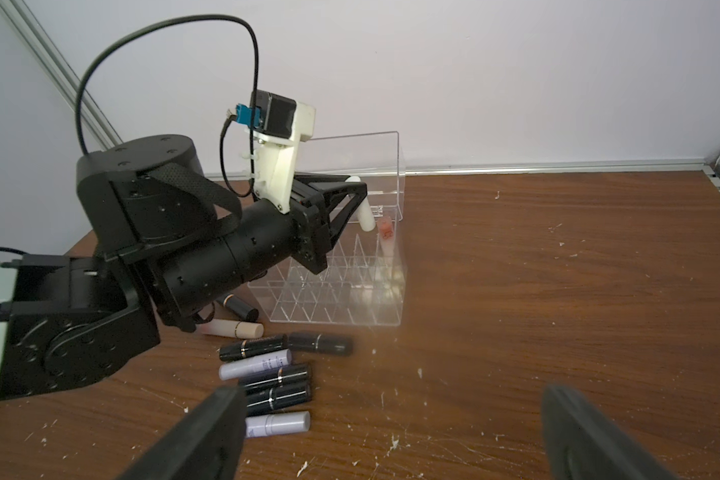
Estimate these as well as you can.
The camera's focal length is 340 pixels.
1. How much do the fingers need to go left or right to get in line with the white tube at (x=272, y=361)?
Roughly 0.126 metres to the left.
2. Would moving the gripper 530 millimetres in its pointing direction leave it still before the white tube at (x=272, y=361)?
Nope
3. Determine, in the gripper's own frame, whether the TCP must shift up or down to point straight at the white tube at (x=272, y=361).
Move the gripper down.
